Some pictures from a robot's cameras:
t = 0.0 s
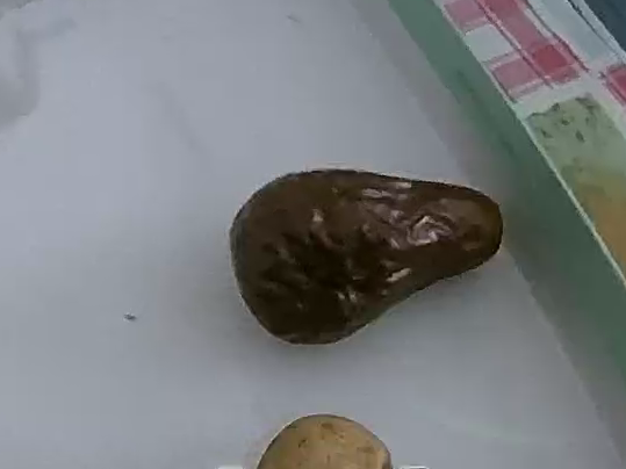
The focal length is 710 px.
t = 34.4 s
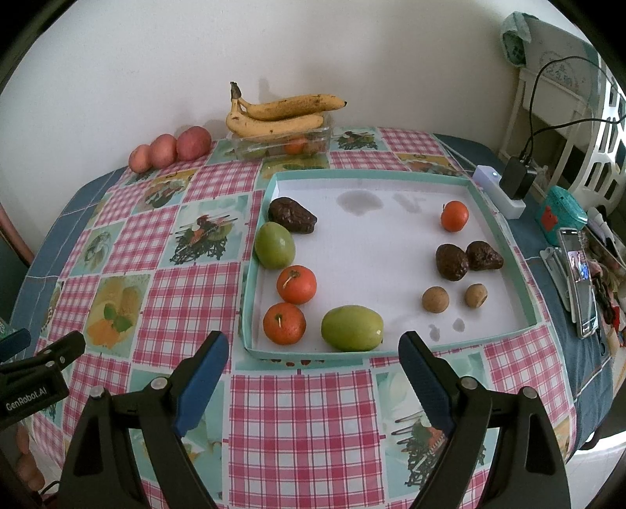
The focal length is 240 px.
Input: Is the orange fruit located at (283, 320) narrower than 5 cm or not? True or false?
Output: True
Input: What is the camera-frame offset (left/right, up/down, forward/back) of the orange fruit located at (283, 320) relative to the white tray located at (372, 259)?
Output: Left 8.7 cm, then down 5.2 cm, then back 6.2 cm
